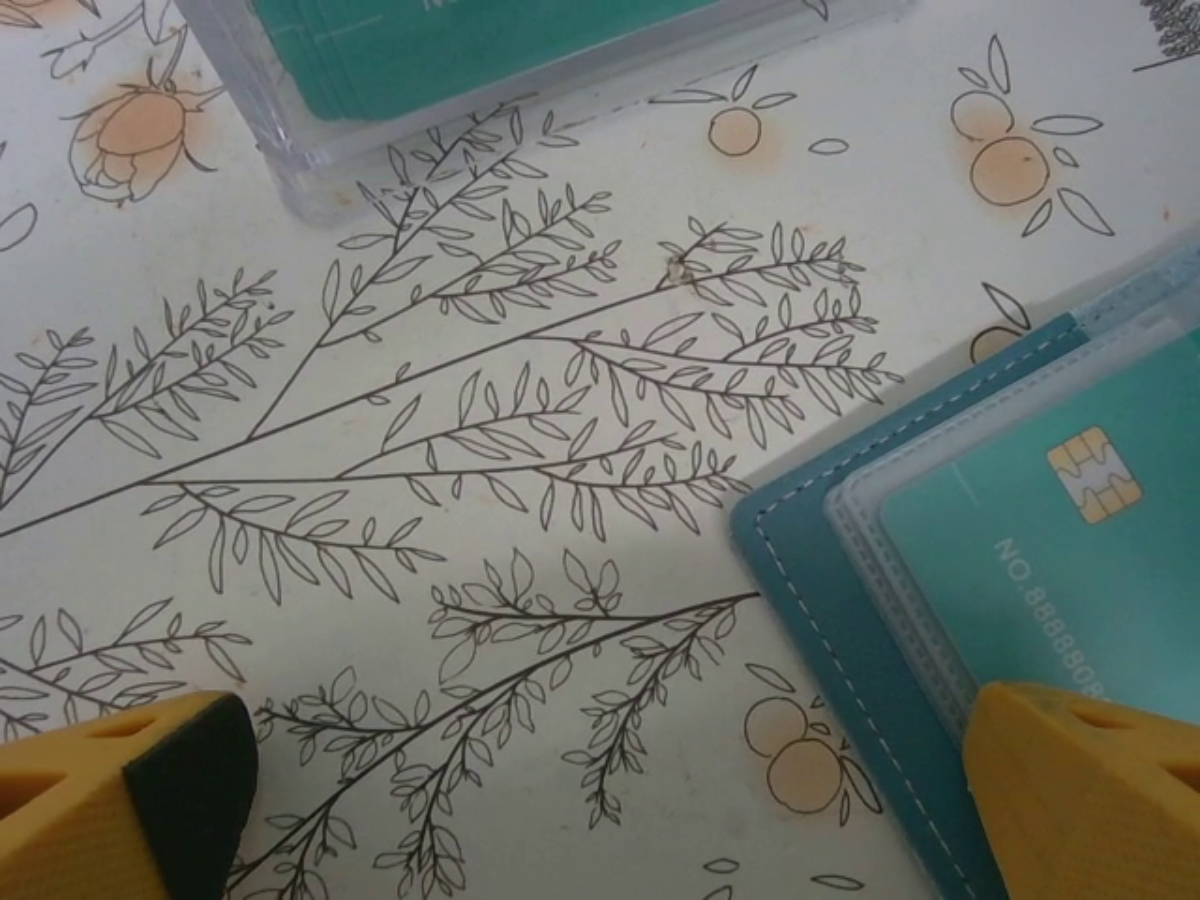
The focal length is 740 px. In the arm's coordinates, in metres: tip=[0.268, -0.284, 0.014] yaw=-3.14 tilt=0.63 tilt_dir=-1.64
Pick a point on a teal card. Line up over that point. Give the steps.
Teal card: at (1047, 544)
Where the gripper would land: (605, 716)
Offset right in the picture ≈ 0.058 m
Offset up in the picture ≈ 0.022 m
Picture right, in the arm's axes = (cos(yaw), sin(yaw)) = (cos(-3.14), sin(-3.14)) = (-1.000, -0.002)
Picture up, in the arm's axes = (-sin(yaw), cos(yaw)) = (0.002, -1.000)
Move = offset right × picture right + offset up × picture up = 0.058 × (-1.000, -0.002) + 0.022 × (0.002, -1.000) = (-0.058, -0.022) m
New position = tip + move = (0.268, -0.284) + (-0.058, -0.022) = (0.210, -0.306) m
Distance to move = √((-0.058)² + (-0.022)²) = 0.062 m
Lined up already (within 0.02 m)? 0.062 ≥ 0.02, so no
